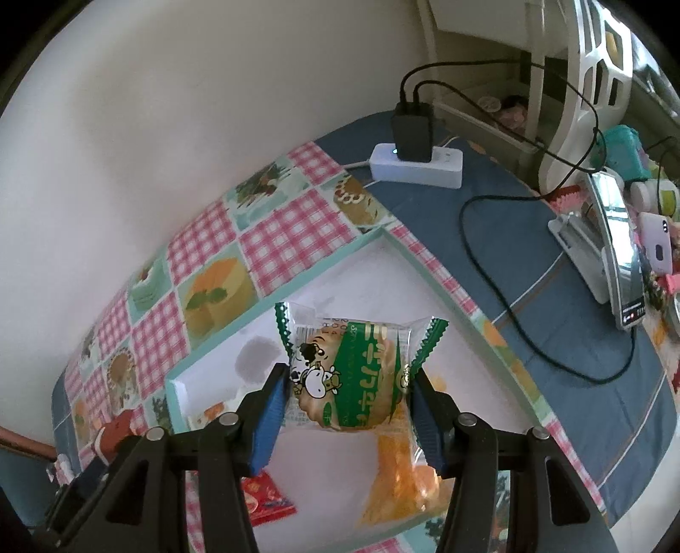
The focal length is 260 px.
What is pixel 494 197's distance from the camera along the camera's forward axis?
0.25 metres

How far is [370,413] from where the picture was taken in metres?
0.10

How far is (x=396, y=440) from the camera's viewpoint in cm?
14.2

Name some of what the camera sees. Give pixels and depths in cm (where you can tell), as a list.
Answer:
- black charger (414, 133): 22.7 cm
- phone stand (612, 251)

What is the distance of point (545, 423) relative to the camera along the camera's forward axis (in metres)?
0.15

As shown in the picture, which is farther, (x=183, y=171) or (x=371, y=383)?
(x=183, y=171)

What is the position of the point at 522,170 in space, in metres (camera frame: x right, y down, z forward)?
(0.274, -0.199, 0.299)

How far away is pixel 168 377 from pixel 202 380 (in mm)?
40

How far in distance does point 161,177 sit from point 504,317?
473 millimetres

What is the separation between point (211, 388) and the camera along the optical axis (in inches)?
9.42

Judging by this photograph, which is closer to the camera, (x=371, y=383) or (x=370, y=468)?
(x=371, y=383)

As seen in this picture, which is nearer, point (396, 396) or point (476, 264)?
point (396, 396)

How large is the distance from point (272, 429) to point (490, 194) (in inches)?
12.27

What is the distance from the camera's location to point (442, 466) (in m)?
0.06

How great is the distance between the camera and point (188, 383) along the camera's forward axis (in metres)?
0.25

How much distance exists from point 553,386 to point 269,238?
0.34 meters

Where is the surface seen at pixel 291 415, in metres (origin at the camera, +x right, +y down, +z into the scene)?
(-0.022, 0.048, 0.100)

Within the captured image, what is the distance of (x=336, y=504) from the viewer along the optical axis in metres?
0.17
